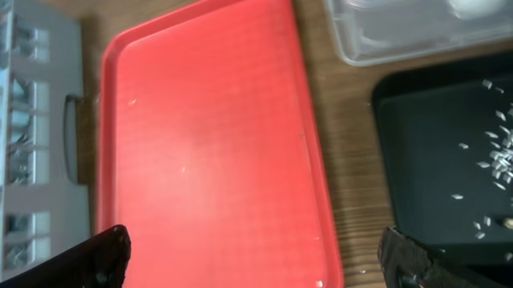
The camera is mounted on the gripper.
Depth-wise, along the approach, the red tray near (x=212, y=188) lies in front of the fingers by 0.195 m.
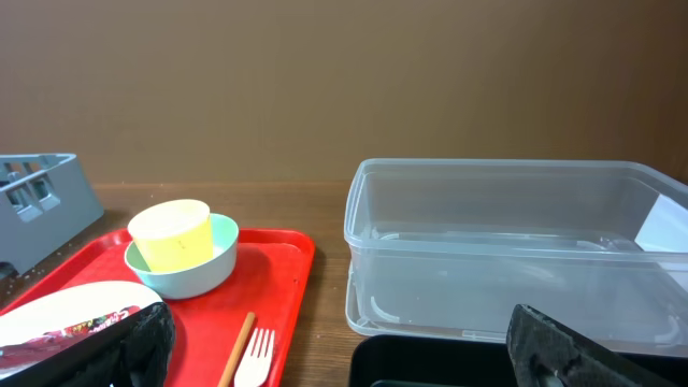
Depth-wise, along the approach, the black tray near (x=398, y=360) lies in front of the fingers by 0.118 m.
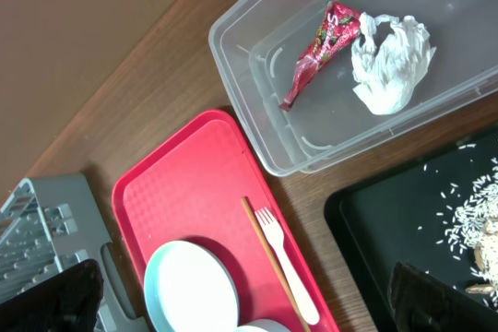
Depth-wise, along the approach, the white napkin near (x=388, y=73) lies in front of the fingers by 0.239 m.
